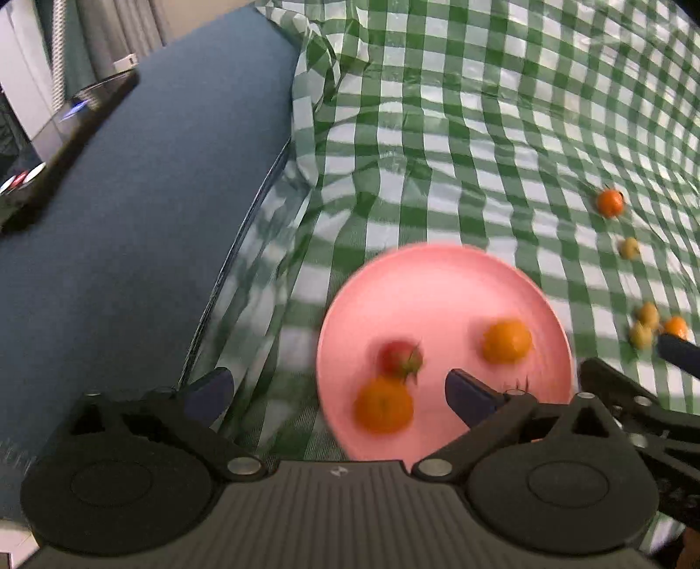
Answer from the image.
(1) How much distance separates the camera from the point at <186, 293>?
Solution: 19.2 cm
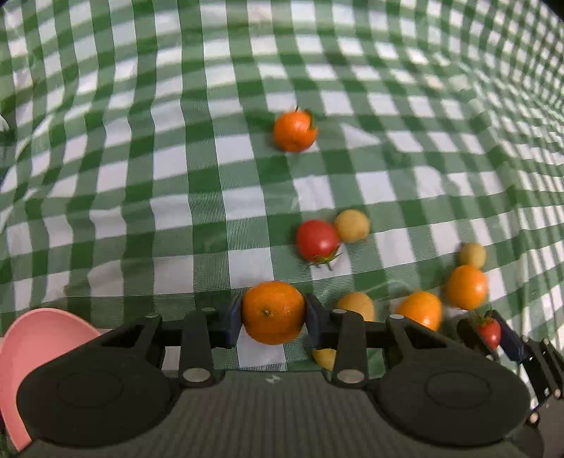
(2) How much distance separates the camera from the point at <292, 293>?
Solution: 12.9 cm
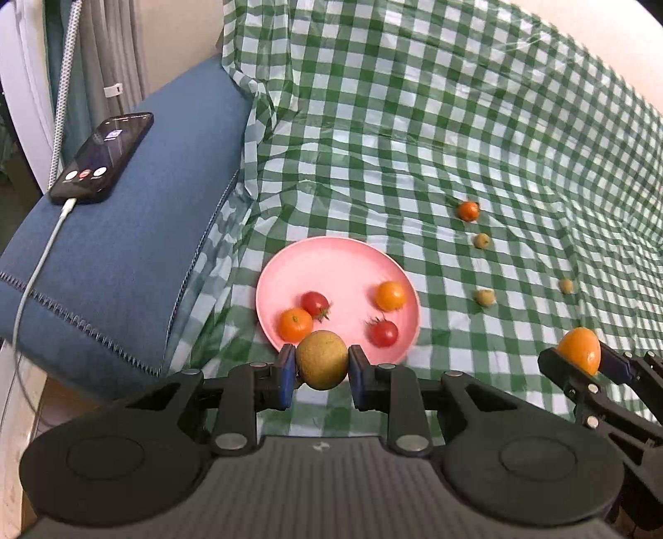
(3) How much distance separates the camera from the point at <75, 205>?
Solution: 20.8 cm
